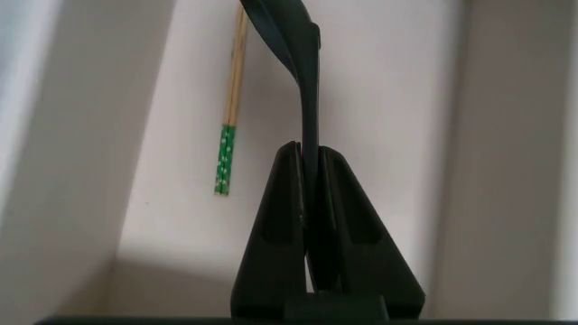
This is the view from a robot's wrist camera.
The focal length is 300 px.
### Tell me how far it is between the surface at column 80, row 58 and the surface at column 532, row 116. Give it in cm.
32.5 cm.

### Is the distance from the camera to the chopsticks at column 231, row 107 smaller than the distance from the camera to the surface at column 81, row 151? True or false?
False.

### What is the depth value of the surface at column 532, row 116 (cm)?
21.1 cm.

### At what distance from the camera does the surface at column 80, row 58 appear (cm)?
20.8 cm.

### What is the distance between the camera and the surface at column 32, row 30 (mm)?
175 mm.

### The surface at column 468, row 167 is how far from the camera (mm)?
274 mm.

